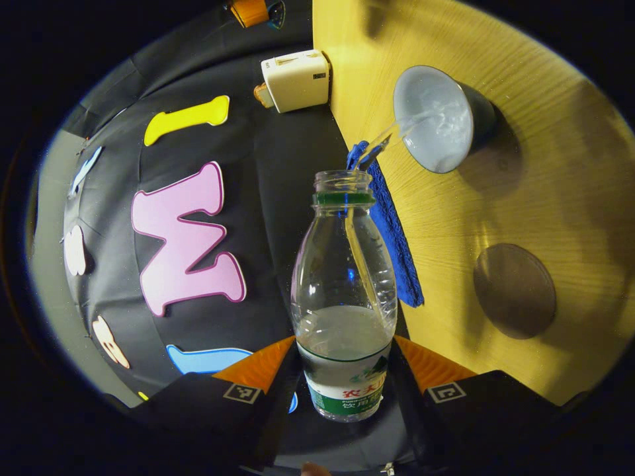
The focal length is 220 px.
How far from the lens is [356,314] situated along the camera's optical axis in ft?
0.313

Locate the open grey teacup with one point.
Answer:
(437, 121)

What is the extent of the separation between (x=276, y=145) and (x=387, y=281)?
50.5 centimetres

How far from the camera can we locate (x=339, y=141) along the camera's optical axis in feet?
1.688

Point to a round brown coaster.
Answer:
[514, 289]

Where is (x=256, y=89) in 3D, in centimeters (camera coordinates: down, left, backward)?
(-42.6, 17.2, -39.9)

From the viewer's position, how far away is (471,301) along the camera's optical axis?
180mm

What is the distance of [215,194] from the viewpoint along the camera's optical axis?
17.64 inches

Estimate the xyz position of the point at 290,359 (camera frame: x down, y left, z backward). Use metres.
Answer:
(0.081, 0.018, -0.107)

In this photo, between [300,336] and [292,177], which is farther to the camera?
[292,177]

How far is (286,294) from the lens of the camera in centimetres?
43.9

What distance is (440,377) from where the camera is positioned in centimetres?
6.7

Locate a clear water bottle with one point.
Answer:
(343, 277)

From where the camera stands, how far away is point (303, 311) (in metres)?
0.102

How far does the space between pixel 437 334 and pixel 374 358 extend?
0.949 feet

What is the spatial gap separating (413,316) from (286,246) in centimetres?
32.5

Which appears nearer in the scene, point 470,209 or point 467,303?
point 470,209

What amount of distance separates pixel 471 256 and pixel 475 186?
8.0 centimetres

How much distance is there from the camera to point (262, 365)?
0.310ft

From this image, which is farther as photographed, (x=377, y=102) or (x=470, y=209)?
(x=377, y=102)
